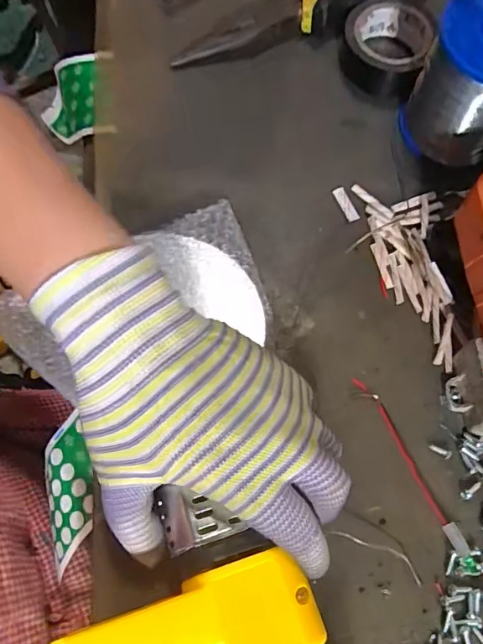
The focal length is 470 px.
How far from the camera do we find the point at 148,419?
7.68 inches

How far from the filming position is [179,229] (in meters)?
0.304

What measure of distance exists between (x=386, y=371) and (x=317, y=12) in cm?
25.0

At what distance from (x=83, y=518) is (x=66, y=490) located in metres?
0.021

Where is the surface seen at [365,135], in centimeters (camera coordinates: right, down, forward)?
(8.8, -11.9, 36.9)

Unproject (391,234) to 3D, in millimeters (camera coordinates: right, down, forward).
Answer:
(97, -49, 323)

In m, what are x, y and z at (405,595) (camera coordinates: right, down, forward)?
(0.092, 0.152, 0.229)

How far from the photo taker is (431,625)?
22.2cm

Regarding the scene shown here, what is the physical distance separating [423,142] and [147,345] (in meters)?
0.251

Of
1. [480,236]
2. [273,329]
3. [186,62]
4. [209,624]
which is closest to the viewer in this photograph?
[209,624]

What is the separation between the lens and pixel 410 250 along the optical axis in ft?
1.036

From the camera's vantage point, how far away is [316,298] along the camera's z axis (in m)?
0.309

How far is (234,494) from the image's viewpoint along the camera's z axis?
0.617ft

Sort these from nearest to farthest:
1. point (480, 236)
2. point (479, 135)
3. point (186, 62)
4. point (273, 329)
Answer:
point (480, 236) → point (273, 329) → point (479, 135) → point (186, 62)

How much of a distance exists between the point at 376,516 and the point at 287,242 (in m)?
0.181

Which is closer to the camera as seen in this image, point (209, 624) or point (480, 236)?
point (209, 624)

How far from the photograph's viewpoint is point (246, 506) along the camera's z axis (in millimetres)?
187

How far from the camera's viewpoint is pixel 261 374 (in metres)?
0.220

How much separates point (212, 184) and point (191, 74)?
0.081 meters

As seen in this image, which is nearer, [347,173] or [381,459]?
[381,459]

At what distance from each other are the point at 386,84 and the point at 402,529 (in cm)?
30.3

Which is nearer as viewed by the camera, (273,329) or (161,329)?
(161,329)

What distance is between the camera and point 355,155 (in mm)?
356
